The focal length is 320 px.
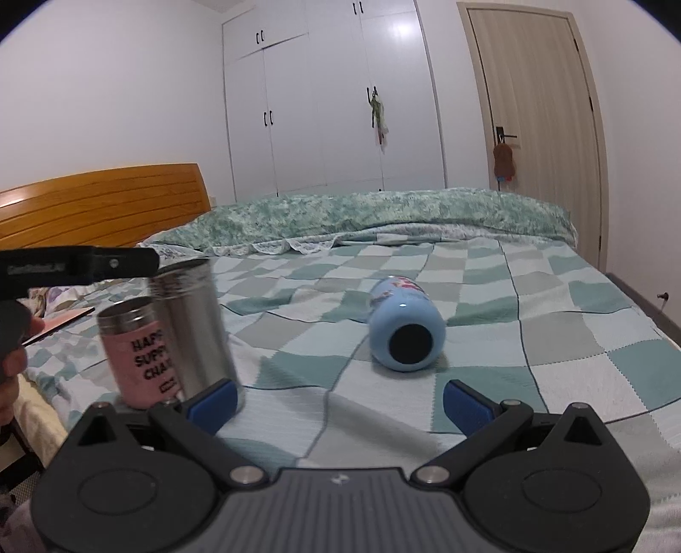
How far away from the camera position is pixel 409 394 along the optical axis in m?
0.280

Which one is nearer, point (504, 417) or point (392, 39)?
point (504, 417)

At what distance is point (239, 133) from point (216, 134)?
0.671 feet

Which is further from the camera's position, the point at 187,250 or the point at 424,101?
the point at 424,101

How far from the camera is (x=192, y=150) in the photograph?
1.992 meters

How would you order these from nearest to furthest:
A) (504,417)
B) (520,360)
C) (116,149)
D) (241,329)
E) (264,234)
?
(504,417)
(520,360)
(241,329)
(264,234)
(116,149)

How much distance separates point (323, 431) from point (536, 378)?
205 millimetres

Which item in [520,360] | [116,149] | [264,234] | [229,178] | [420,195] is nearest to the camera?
[520,360]

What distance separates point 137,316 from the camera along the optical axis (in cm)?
26.7

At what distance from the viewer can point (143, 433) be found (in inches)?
2.94

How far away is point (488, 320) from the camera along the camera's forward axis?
0.385 meters

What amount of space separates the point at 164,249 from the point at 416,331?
1.301m

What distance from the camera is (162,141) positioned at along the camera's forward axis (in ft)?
5.590

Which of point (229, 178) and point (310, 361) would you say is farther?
point (229, 178)

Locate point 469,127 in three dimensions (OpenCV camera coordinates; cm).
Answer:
(84.2, -118.9, 173.0)

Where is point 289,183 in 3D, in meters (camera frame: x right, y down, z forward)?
(-0.412, -0.962, 2.309)

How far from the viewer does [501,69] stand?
1473 mm

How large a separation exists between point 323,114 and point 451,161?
992 millimetres

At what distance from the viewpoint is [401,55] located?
166.3cm

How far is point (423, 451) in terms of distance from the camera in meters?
0.195

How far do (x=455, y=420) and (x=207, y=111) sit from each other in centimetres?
278.8

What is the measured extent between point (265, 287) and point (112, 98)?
185.5 cm

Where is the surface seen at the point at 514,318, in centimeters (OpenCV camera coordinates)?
(22.6, 1.5, 37.1)
